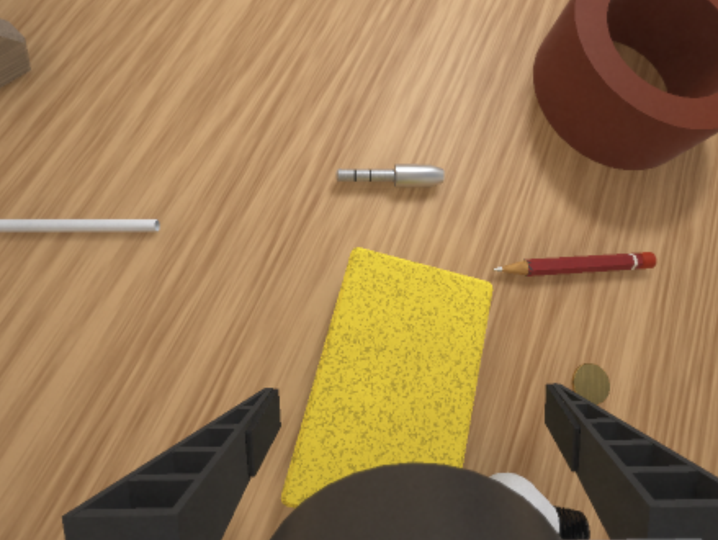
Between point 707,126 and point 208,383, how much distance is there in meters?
0.263

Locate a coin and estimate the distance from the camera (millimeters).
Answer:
[591,383], 194 millimeters

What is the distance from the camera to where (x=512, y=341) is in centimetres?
19.9

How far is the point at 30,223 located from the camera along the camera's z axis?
199 mm

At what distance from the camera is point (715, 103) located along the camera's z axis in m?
0.175

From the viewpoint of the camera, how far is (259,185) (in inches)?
8.28

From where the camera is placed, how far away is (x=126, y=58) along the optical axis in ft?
0.725

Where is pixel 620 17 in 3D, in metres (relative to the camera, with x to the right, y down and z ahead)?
(0.161, -0.155, 0.216)

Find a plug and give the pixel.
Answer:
(399, 175)

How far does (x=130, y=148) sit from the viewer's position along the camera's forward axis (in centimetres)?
21.2

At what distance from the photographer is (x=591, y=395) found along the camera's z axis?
0.634 ft

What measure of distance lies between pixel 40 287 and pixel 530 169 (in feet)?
0.803

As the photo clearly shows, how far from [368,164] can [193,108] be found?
0.094 metres

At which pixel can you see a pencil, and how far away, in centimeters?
(581,264), 19.9 centimeters

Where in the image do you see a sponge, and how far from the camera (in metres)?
[391,372], 0.170 metres

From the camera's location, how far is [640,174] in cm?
21.8

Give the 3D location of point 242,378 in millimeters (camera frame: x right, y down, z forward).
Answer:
(-49, 47, 194)
